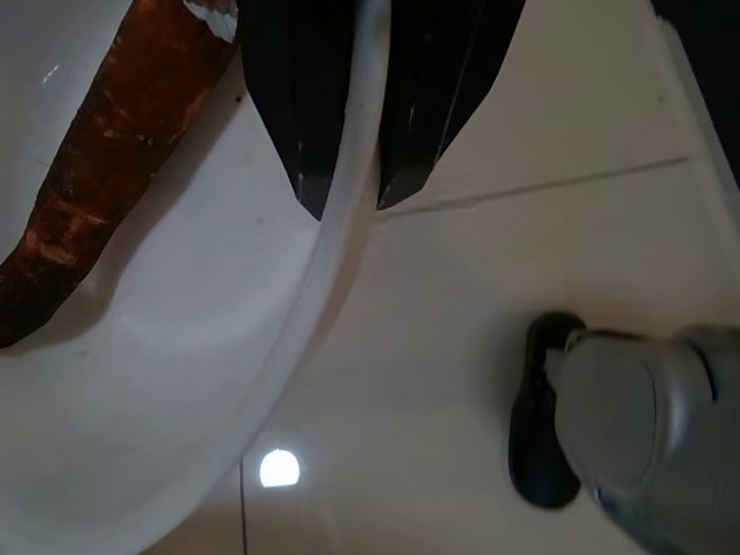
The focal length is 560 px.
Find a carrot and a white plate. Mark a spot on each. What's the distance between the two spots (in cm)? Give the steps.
Carrot: pixel (96, 173), depth ≈ 13.0 cm
White plate: pixel (136, 441), depth ≈ 12.5 cm
Gap in the image plane ≈ 6.2 cm
Depth gap = 13.0 - 12.5 = 0.5 cm
Distance = √(gap in the image plane² + depth gap²) = √(6.2² + 0.5²) = 6.2 cm
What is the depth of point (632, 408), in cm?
25.3
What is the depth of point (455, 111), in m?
0.070
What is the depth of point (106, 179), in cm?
13.1
